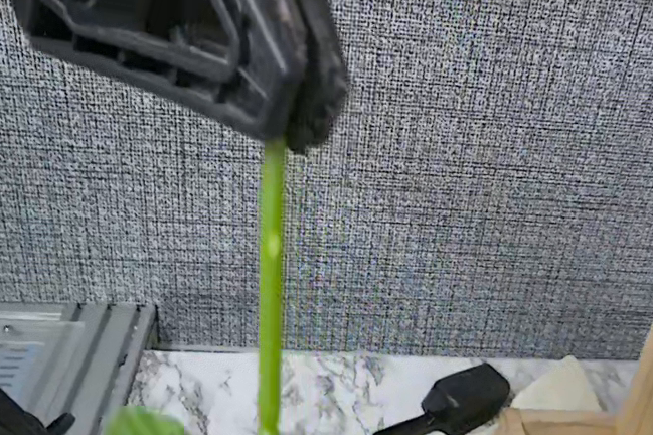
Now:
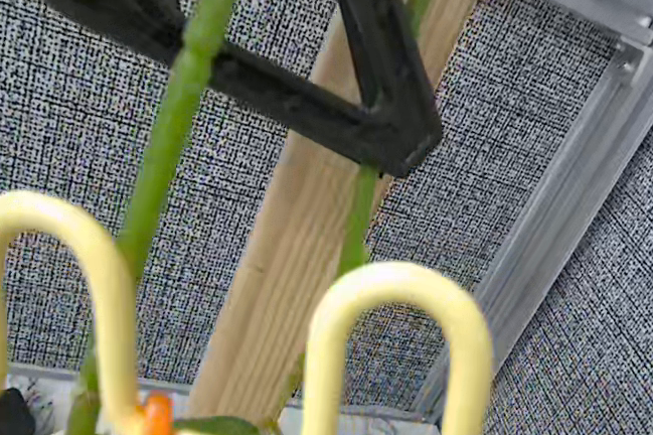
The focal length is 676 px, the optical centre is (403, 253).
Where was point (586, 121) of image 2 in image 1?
out of view
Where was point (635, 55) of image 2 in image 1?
out of view
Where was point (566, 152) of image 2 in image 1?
out of view
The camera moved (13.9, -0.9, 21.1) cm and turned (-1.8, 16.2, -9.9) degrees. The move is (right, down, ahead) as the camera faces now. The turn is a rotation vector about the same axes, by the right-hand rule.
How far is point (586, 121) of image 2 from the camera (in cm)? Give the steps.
Match in image 1: out of view, so can't triangulate
Depth by eye ≈ 54.2 cm
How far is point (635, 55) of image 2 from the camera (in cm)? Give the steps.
Match in image 1: out of view, so can't triangulate
Depth by eye ≈ 50.6 cm
